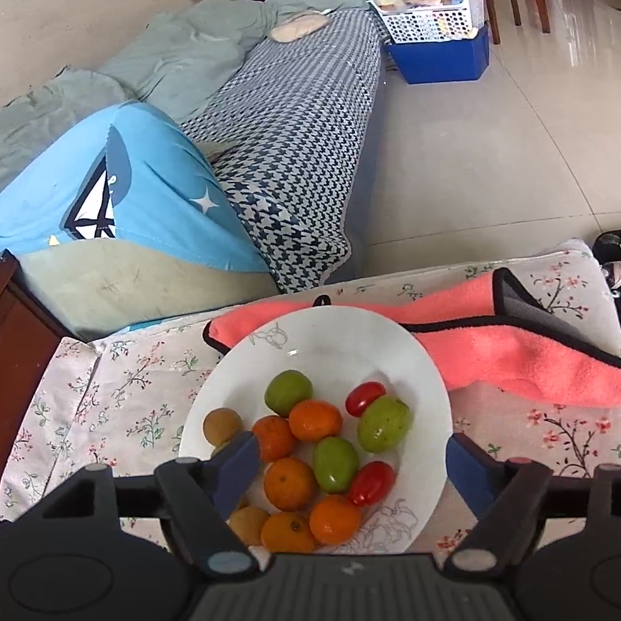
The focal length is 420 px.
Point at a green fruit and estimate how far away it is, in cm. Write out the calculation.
Location: (386, 421)
Edge pixels: (362, 446), (405, 403)
Size in the image = √((405 - 362)² + (446 - 403)²) = 61 px
True size ≈ 3.5 cm
Depth = focal length · true size / size in the image = 420 · 3.5 / 61 = 24.1 cm
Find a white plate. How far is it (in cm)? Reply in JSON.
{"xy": [343, 348], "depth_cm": 29.3}
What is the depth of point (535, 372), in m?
0.220
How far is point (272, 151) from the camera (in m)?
0.534
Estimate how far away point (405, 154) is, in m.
1.110
